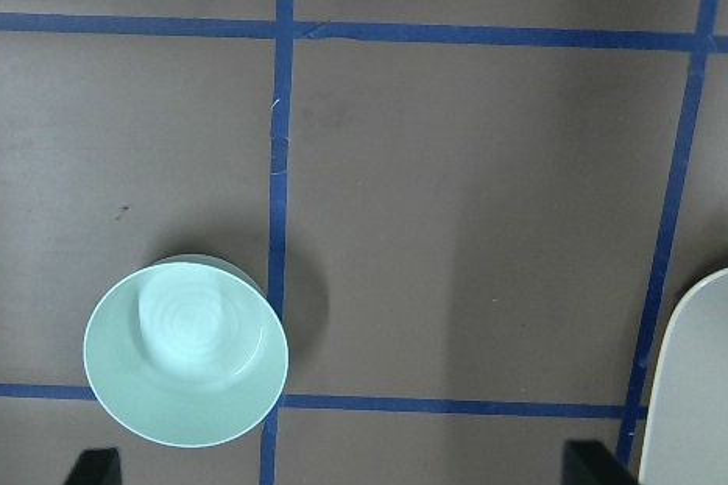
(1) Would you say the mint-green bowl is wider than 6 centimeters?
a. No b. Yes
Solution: b
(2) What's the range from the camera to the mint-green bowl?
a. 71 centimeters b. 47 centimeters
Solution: b
